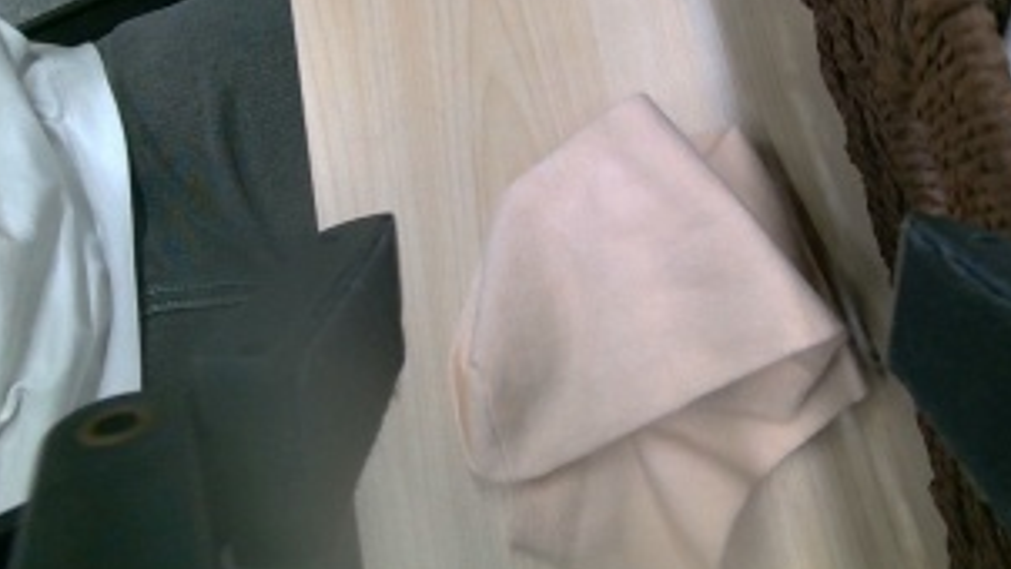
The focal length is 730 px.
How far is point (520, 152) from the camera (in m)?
0.244
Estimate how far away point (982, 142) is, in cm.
11.4
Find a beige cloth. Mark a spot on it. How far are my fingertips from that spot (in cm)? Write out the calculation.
Where the fingertips would meet: at (638, 255), depth ~ 11.2 cm
Beige cloth: at (654, 363), depth ~ 19.4 cm
Ahead = object depth - fingertip depth = 19.4 - 11.2 = 8.2 cm
Right of the fingertips ~ 1.1 cm
Down from the fingertips ~ 3.3 cm
Distance = sqrt(ahead**2 + right**2 + down**2) = sqrt(8.2**2 + 1.1**2 + 3.3**2) = 8.9 cm
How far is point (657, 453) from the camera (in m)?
0.210
